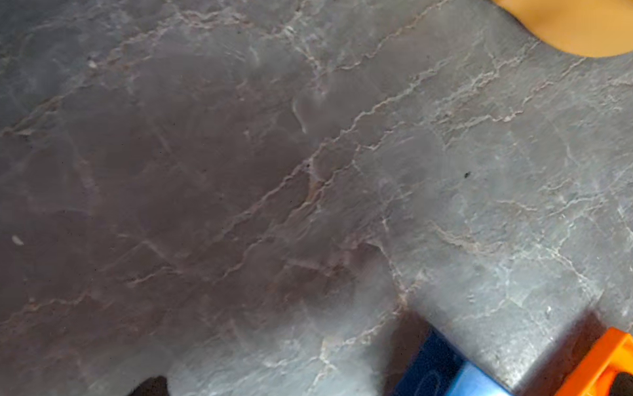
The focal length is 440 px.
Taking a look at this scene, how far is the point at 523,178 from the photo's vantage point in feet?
0.519

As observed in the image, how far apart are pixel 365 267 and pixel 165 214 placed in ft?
0.221

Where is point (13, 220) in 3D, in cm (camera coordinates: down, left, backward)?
(0.5, 8.9, -15.1)

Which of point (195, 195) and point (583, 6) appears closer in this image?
point (583, 6)

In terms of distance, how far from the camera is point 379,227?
156 mm

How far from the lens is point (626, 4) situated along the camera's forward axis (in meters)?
0.100

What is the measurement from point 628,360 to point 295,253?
0.415 feet

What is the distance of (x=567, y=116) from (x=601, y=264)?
5.6cm

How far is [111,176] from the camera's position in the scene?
0.152 meters

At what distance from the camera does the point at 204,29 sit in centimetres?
15.2

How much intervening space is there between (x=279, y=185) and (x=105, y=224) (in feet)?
0.177

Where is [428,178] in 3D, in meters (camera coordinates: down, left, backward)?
(-0.007, -0.041, -0.156)

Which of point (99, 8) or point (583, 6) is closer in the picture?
point (583, 6)

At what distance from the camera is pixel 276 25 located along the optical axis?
153 mm

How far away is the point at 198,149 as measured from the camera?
153 millimetres

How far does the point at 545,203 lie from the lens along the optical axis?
159 mm

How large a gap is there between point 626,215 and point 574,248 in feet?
0.087

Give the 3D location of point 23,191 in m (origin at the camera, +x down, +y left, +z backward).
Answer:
(-0.003, 0.086, -0.151)

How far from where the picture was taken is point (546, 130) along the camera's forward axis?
6.22 inches

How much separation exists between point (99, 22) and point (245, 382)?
0.118 m
